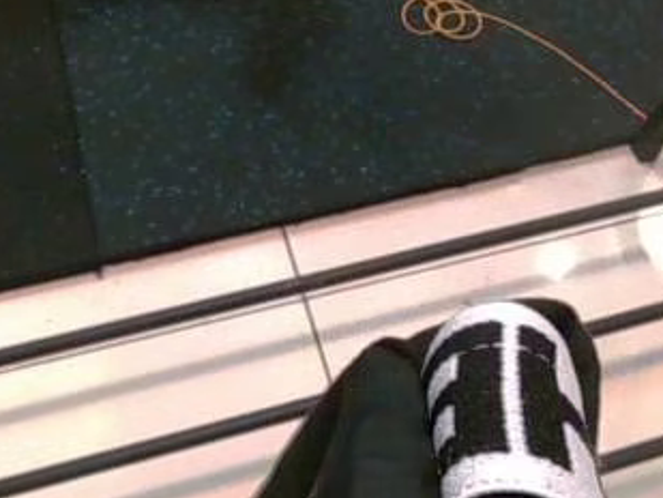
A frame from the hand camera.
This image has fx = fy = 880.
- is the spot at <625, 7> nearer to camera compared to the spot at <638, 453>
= no
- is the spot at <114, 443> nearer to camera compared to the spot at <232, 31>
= yes
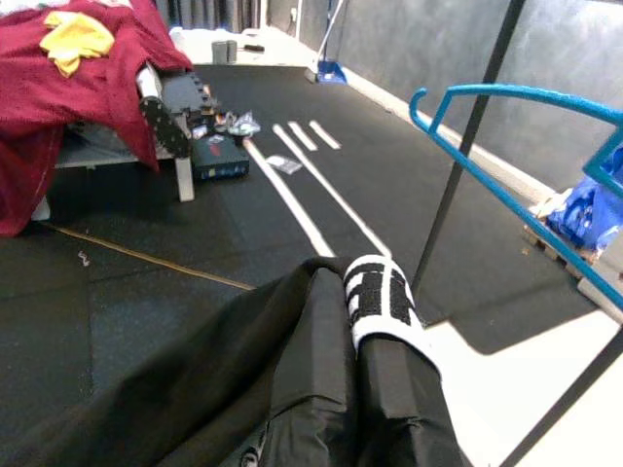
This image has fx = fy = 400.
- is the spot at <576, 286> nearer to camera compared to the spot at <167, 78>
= no
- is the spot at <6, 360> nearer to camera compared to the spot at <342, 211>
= yes
